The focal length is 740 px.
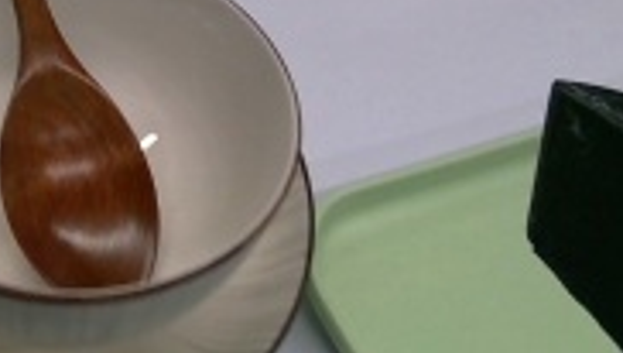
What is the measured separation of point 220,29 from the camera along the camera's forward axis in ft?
0.69

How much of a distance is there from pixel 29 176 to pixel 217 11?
0.07 meters

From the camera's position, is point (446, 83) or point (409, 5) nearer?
point (446, 83)

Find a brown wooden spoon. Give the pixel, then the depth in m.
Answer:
(53, 125), 0.184 m

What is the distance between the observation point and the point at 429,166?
27.9cm

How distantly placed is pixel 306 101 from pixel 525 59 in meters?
0.12

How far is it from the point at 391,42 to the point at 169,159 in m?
0.16

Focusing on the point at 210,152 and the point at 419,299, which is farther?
the point at 419,299

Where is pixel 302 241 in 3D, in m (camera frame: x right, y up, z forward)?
(-0.003, -0.018, 0.219)

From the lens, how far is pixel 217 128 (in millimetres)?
215

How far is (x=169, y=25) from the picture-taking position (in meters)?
0.21

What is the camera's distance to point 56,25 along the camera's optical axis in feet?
0.69

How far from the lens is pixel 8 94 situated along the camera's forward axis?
0.677 feet

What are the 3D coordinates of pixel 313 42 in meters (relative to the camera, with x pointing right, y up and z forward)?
(0.000, 0.059, 0.326)

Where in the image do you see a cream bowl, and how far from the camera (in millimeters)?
[207,87], 216 millimeters

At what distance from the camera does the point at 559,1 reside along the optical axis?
406 millimetres

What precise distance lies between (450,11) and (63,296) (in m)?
0.28

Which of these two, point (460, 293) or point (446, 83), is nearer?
point (460, 293)

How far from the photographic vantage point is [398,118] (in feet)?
1.03
